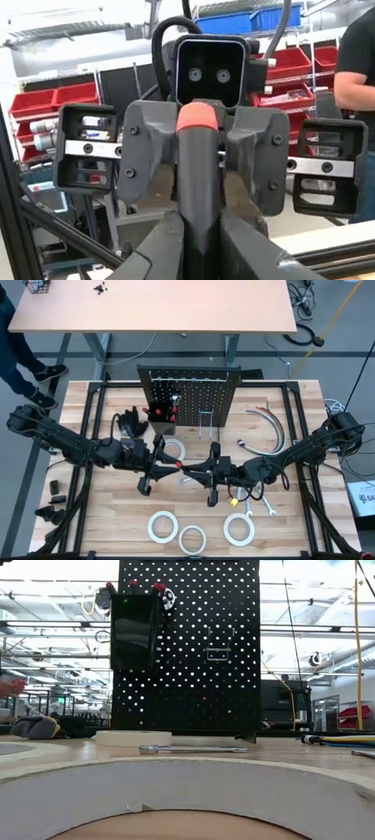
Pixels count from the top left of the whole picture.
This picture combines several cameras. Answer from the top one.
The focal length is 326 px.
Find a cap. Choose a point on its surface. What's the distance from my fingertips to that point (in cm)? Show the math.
Where the fingertips would meet: pixel (199, 222), depth ~ 10.9 cm
Cap: pixel (196, 115), depth ~ 11.2 cm
Ahead = object depth - fingertip depth = 11.2 - 10.9 = 0.3 cm
Right of the fingertips ~ -0.1 cm
Down from the fingertips ~ -3.6 cm
Total distance = sqrt(ahead**2 + right**2 + down**2) = sqrt(0.3**2 + (-0.1)**2 + (-3.6)**2) = 3.6 cm
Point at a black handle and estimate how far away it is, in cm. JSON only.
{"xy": [196, 211], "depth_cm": 10.2}
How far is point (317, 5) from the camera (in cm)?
462.1
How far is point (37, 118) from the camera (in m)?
3.670
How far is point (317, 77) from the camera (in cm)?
360.5
